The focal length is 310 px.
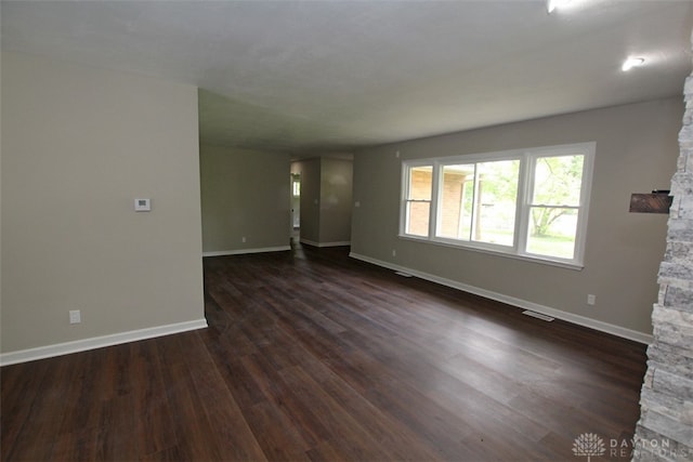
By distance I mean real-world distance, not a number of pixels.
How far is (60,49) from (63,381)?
2510 millimetres

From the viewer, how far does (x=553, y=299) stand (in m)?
3.90

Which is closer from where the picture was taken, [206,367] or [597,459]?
[597,459]

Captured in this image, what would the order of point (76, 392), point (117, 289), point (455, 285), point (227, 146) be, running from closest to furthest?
point (76, 392), point (117, 289), point (455, 285), point (227, 146)

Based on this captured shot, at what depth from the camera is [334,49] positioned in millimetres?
2230

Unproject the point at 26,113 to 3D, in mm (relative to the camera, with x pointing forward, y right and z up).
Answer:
(2504, -2564, 946)

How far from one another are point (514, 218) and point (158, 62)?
4.41 meters

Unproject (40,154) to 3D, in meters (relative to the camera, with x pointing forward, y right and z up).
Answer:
(2.58, -2.52, 0.63)

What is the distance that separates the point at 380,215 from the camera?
6.62m

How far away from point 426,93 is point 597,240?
2.56m

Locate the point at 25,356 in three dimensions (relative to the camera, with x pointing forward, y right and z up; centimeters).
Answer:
(262, -269, -105)

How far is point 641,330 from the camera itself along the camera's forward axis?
3.25 metres

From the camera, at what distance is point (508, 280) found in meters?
4.36

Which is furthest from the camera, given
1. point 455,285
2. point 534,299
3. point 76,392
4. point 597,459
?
point 455,285

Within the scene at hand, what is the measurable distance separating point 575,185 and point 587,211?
35 centimetres

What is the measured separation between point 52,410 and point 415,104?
13.2ft

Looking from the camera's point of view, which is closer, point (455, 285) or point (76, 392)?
point (76, 392)

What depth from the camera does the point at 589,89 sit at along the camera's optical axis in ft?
9.41

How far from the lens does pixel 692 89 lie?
1392 millimetres

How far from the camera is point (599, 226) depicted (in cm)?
352

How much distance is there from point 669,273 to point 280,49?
262 centimetres

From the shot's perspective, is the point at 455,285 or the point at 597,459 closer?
the point at 597,459

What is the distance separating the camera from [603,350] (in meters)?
3.06
